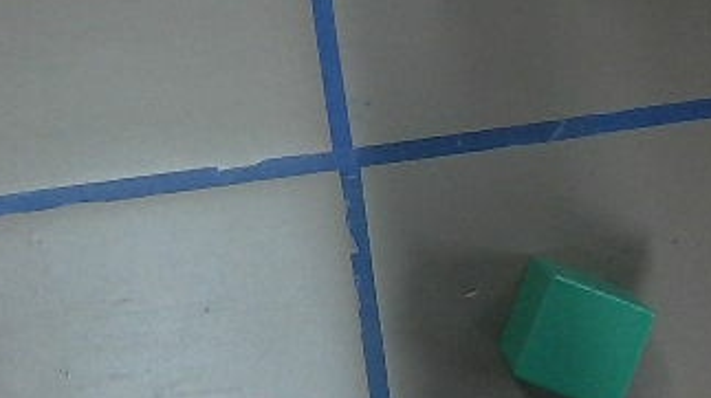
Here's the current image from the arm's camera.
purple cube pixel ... Purple cube not found.
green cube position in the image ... (580, 333)
